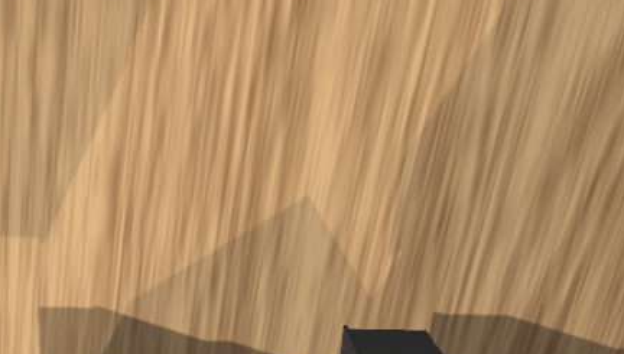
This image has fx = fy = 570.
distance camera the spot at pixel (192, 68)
9.7 centimeters.
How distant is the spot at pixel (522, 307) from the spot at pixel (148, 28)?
8.5 centimeters.
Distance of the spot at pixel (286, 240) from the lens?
10.6 centimeters.
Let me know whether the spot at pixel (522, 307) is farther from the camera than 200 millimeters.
Nope.
